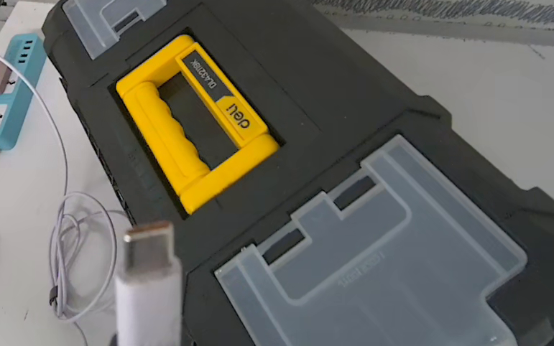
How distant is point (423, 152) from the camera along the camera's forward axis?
30.0 centimetres

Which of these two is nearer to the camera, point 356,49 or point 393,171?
point 393,171

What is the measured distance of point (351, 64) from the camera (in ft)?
1.079

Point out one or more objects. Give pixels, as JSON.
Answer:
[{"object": "charging cable", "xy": [149, 305]}]

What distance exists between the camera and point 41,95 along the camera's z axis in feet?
1.978

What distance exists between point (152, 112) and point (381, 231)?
16.3 centimetres

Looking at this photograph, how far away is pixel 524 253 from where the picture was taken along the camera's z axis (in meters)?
0.275

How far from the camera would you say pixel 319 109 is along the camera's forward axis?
0.320 meters

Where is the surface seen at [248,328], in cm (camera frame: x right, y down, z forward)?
(-1.8, 7.5, 27.7)

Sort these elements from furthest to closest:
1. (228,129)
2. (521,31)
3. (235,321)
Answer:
1. (521,31)
2. (228,129)
3. (235,321)

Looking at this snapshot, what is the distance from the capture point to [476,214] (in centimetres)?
28.4

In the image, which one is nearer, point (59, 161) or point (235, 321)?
point (235, 321)

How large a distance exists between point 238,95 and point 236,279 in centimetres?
11.4

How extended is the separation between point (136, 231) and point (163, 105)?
279 millimetres

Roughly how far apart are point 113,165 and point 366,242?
17.3 centimetres

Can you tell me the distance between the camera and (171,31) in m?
0.365

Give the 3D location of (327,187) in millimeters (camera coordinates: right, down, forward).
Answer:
(26, 6, 300)

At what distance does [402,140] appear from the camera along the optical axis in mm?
304
